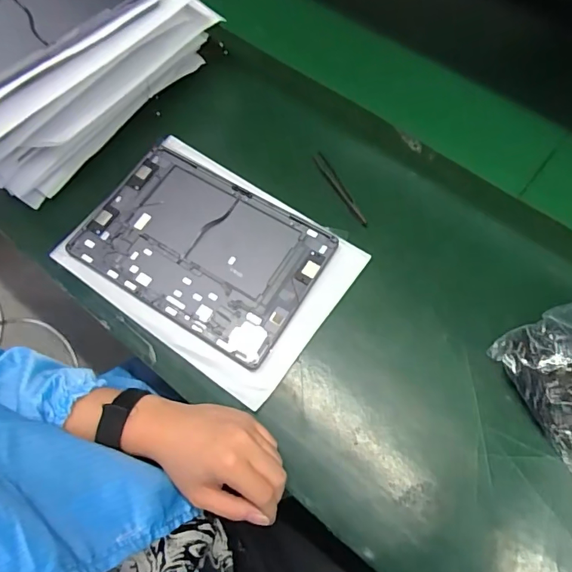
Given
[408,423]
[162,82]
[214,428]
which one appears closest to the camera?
[214,428]

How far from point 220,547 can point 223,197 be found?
37.8 cm

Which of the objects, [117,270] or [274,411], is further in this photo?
[117,270]

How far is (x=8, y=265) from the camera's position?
1291 mm

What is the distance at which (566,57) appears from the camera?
677 mm

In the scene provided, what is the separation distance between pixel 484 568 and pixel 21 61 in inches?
24.81

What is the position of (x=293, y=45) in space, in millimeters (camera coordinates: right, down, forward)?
(11, -341, 638)

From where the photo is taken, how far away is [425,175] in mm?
513

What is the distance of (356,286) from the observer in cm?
47.4

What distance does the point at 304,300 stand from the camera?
461mm

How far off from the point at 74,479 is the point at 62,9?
0.46m

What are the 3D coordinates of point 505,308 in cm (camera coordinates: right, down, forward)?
(21.8, 2.3, 44.9)

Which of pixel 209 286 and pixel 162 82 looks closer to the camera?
pixel 209 286

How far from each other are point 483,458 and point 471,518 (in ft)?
0.17

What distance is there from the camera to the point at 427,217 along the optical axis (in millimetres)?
494

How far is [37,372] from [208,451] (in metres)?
0.18

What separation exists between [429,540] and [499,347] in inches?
7.16

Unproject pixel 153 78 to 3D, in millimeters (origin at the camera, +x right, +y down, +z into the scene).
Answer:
(-154, -241, 525)

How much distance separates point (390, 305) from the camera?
18.50 inches

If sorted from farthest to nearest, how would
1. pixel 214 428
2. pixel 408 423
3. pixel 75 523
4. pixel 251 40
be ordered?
pixel 251 40
pixel 408 423
pixel 214 428
pixel 75 523

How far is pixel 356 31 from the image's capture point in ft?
2.10

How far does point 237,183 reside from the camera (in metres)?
0.52

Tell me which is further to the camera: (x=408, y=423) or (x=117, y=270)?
(x=117, y=270)
